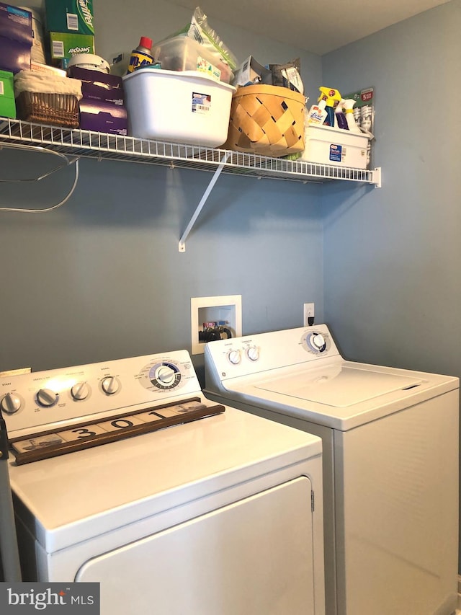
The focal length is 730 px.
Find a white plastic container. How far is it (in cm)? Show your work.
Location: (178, 106)
Endpoints: (124, 94), (228, 117)
Apparent size = sqrt((228 - 124)^2 + (117 - 94)^2) = 107 px
True size: about 31.6 cm
Distance = focal length * true size / apparent size = 730 * 31.6 / 107 = 215.6 cm
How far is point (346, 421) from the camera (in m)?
2.16
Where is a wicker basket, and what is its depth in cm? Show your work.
Location: (266, 120)
Endpoints: (230, 120), (303, 120)
Apparent size = 303 - 230 = 73 px
True size: about 23.7 cm
Distance = focal length * true size / apparent size = 730 * 23.7 / 73 = 237.0 cm
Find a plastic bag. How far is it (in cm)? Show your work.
Location: (207, 37)
Endpoints: (190, 22), (236, 65)
Apparent size = sqrt((236 - 190)^2 + (65 - 22)^2) = 63 px
True size: about 19.7 cm
Distance = focal length * true size / apparent size = 730 * 19.7 / 63 = 228.3 cm
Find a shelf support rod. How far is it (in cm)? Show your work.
Location: (202, 202)
Endpoints: (179, 251), (227, 151)
Apparent size = sqrt((227 - 179)^2 + (251 - 151)^2) = 111 px
True size: about 39.2 cm
Distance = focal length * true size / apparent size = 730 * 39.2 / 111 = 257.8 cm
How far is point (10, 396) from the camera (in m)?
2.14
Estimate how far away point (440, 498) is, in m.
2.50
